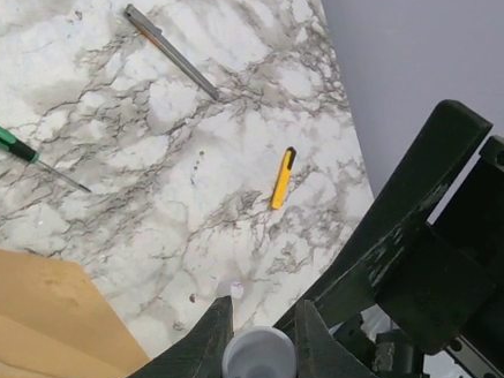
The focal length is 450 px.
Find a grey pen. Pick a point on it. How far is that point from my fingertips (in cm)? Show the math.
Where the fingertips would meet: pixel (265, 309), depth: about 14.9 cm
Grey pen: pixel (137, 19), depth: about 42.8 cm
Ahead = object depth - fingertip depth = 42.8 - 14.9 = 27.9 cm
Right of the fingertips: about -13.5 cm
Down from the fingertips: about -24.2 cm
Total distance = sqrt(ahead^2 + right^2 + down^2) = sqrt(27.9^2 + (-13.5)^2 + (-24.2)^2) = 39.3 cm
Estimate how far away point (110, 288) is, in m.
0.391
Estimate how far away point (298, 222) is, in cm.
62.2
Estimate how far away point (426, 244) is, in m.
0.201
